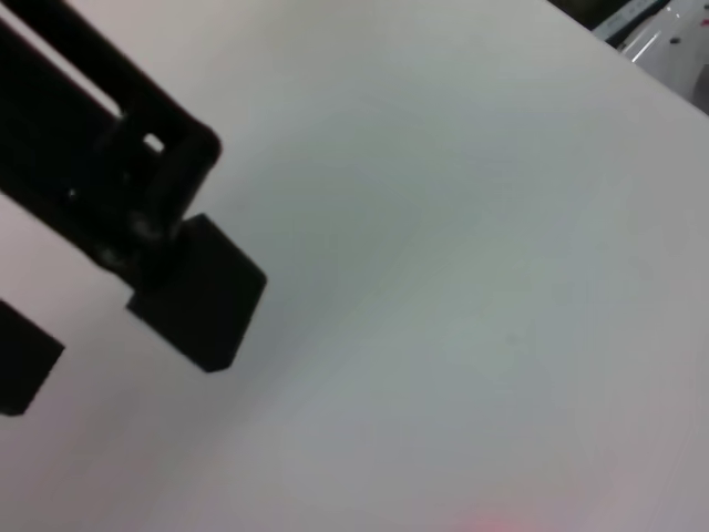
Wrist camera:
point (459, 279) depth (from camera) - 9 inches.
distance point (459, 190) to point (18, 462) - 7 inches.
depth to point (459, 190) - 9 inches.
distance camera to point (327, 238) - 9 inches.
